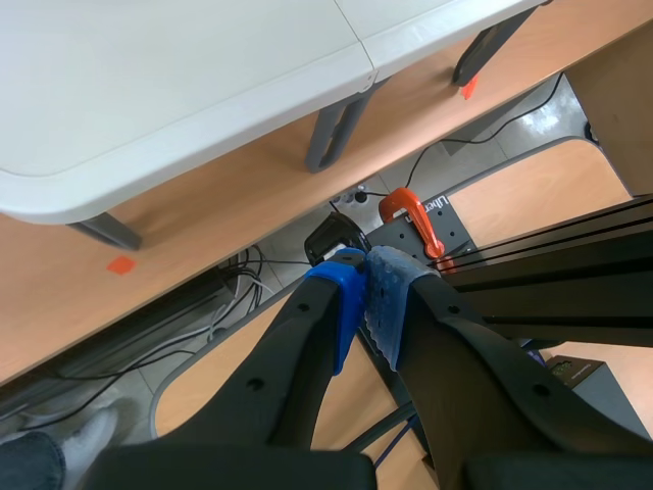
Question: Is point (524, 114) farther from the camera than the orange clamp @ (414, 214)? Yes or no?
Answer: yes

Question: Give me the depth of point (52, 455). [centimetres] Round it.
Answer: 91 cm

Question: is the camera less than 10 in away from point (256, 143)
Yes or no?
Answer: no

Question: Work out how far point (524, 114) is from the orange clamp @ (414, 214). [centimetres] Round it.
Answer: 121 cm

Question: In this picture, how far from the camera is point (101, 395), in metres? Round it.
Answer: 1.03 m

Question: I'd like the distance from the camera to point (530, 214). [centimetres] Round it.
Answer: 54 cm

